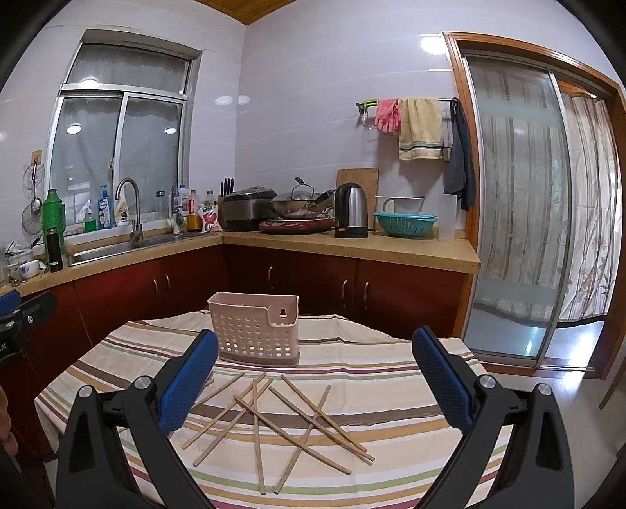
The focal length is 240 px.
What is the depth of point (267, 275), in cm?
105.1
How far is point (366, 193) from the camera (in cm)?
126.3
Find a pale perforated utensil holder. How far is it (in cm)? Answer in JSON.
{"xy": [255, 327], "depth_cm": 45.4}
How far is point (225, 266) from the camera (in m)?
1.198
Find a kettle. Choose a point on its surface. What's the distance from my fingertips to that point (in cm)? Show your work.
Where the fingertips would meet: pixel (316, 331), depth ≈ 12.9 cm
Kettle: pixel (351, 202), depth ≈ 94.6 cm
Ahead = object depth − fingertip depth = 94.6 − 12.9 = 81.7 cm
Right of the fingertips ≈ 14.9 cm
Down from the fingertips ≈ -29.0 cm
Distance = √(ahead² + right² + down²) = √(81.7² + 14.9² + (-29.0)²) = 88.0 cm
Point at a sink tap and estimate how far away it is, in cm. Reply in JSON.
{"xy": [137, 230], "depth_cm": 109.7}
